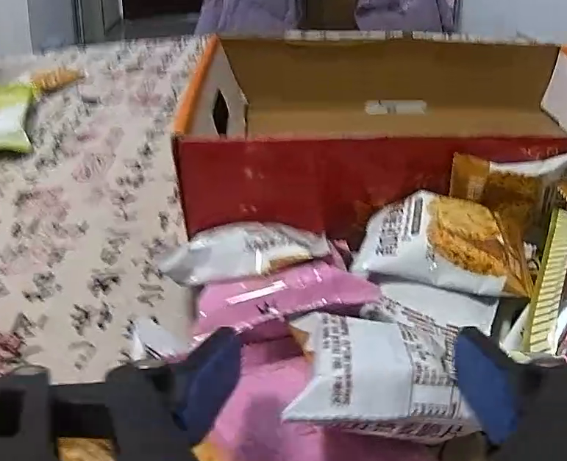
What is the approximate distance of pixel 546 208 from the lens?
0.269 m

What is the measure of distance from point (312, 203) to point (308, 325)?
0.093 m

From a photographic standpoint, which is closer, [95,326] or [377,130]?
[95,326]

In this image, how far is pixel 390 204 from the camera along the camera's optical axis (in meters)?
0.278

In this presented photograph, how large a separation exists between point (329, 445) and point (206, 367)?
70 mm

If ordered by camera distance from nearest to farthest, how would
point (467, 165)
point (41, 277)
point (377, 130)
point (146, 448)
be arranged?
point (146, 448)
point (467, 165)
point (41, 277)
point (377, 130)

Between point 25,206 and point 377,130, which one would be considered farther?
point 377,130

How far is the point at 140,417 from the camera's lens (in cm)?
8.3

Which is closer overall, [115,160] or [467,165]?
[467,165]

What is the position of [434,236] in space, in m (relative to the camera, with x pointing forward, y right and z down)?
(0.227, 0.063, 0.003)

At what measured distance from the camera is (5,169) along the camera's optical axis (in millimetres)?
398

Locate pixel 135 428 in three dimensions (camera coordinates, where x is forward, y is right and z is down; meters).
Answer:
(0.079, -0.023, 0.030)

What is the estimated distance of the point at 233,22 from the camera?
122.3 centimetres

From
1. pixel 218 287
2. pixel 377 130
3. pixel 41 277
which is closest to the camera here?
pixel 218 287

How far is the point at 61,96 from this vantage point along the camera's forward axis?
1.776 ft

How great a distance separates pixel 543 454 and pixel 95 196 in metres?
0.338

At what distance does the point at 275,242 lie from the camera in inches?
9.48

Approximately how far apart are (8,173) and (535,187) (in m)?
0.369

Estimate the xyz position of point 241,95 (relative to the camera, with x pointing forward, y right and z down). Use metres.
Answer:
(0.472, -0.038, -0.118)

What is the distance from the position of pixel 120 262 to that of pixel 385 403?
191mm

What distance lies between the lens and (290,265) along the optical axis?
0.233 metres

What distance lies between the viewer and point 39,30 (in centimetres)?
261.6

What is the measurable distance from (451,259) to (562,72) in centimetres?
33.5
